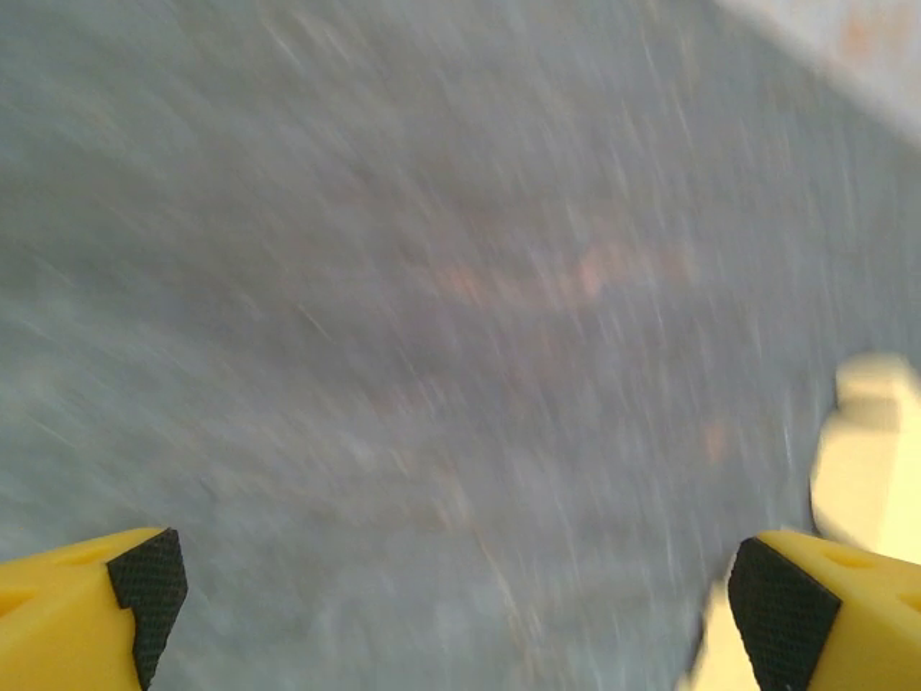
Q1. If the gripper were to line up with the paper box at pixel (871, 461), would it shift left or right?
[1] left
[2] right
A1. 2

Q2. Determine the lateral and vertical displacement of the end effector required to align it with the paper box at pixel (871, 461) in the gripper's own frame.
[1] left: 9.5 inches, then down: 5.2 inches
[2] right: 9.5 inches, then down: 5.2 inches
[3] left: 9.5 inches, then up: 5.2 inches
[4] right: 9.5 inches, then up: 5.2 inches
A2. 2

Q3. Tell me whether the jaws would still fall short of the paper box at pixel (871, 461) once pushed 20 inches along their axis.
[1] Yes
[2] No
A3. 2

